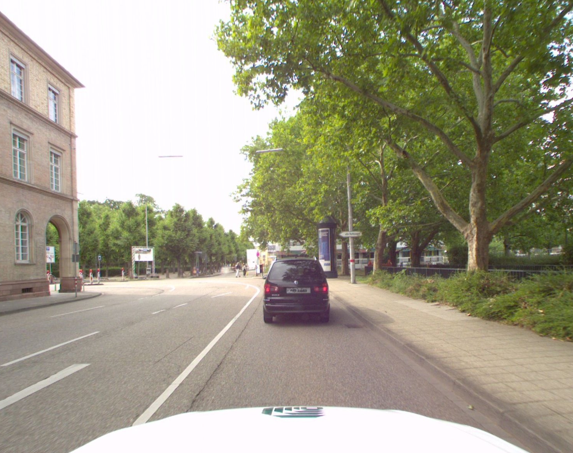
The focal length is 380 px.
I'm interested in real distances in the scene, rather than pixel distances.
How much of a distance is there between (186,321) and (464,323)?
274 inches

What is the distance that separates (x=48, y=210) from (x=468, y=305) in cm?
2247

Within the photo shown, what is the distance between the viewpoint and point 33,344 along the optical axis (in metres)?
7.27

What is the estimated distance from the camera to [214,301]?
51.0 feet

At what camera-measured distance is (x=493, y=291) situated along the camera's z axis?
9497 millimetres

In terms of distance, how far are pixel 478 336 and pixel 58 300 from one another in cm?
1898

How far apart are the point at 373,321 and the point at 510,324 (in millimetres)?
2868

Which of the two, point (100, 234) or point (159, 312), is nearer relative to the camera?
point (159, 312)

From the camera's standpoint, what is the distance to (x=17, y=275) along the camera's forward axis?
1895 centimetres

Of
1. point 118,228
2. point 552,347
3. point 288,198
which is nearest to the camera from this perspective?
point 552,347

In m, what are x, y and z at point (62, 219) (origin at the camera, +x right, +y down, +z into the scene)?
(-13.76, -0.36, 23.23)

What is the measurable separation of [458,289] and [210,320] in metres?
6.88

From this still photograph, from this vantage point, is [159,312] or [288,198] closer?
[159,312]

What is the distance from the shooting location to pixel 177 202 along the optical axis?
50012 mm

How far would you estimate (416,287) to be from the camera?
44.8 feet

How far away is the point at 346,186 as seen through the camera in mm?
26653

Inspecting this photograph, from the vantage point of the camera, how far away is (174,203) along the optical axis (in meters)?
50.0

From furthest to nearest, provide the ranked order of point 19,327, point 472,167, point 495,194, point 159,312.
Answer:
point 495,194, point 159,312, point 472,167, point 19,327

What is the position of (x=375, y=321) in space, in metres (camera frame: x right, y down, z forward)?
(2.17, 2.27, 8.89)

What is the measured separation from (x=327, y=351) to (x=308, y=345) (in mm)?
553

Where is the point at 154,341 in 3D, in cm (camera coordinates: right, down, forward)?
(-265, 229, 738)

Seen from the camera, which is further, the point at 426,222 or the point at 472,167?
the point at 426,222

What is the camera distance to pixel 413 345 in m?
6.23
